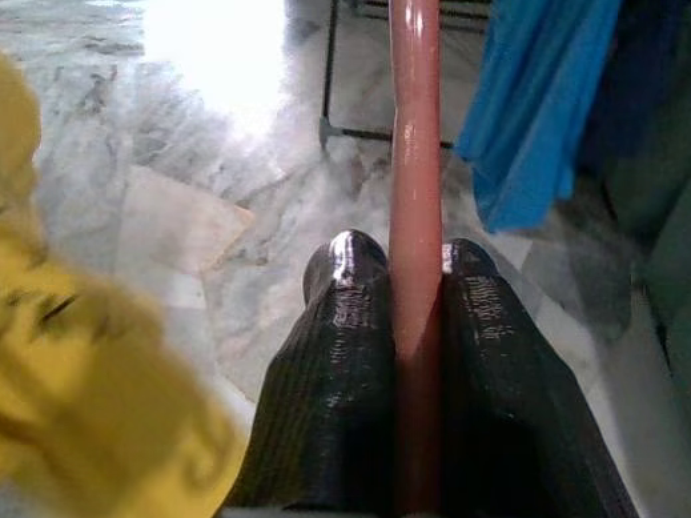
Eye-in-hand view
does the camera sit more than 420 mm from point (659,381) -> yes
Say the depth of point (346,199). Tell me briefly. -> I'd say 1184 mm.
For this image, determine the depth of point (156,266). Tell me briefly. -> Approximately 1024 mm.
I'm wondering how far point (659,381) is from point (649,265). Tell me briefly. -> 219 mm or so.
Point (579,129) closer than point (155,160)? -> yes
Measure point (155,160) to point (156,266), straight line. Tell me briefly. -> Somewhere around 319 mm.
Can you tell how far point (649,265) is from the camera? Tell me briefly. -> 1013 mm from the camera.
